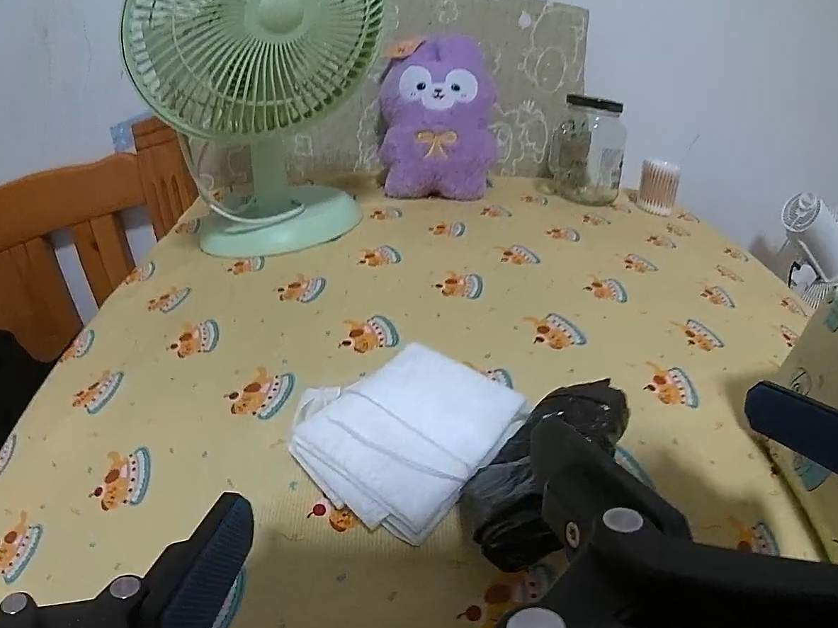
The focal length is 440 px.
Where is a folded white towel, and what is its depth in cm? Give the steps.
Location: (407, 437)
Edge pixels: (350, 385), (467, 482)
Size in pixels = √((467 − 350)² + (482 − 385)²) = 152 px
Physical size ≈ 6.3 cm
Depth = focal length × physical size ÷ size in pixels = 440 × 6.3 ÷ 152 = 18.2 cm
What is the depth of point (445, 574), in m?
0.15
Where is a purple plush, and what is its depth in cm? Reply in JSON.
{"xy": [437, 118], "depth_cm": 42.0}
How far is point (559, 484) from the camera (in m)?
0.08
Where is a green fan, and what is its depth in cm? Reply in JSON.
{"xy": [259, 27], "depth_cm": 21.0}
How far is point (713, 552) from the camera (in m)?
0.05
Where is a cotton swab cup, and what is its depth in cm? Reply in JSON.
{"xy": [661, 186], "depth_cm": 45.8}
